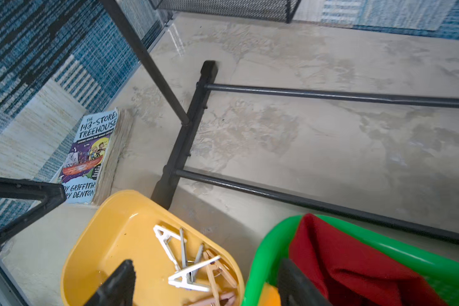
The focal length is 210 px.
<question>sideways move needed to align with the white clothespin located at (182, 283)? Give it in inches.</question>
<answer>Just about 1.3 in left.</answer>
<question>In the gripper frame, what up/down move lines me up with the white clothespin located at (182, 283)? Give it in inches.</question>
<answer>The gripper should go 7.5 in down.</answer>
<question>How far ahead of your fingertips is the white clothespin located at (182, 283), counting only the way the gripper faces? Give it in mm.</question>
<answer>Approximately 124 mm.</answer>
